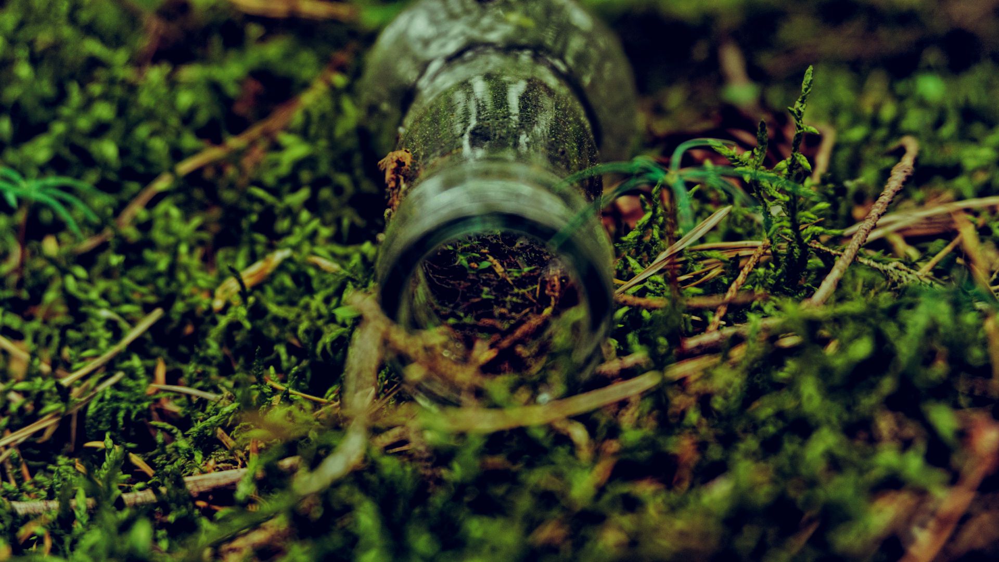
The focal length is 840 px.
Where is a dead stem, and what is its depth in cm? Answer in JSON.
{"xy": [562, 405], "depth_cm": 10.7}
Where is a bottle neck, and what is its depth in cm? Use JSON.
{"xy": [499, 117], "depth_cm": 12.0}
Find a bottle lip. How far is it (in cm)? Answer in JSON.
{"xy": [494, 214], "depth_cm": 10.0}
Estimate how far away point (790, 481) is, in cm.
9.9
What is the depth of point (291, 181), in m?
0.154
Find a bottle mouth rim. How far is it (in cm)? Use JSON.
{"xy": [489, 224], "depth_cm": 10.1}
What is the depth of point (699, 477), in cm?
10.3
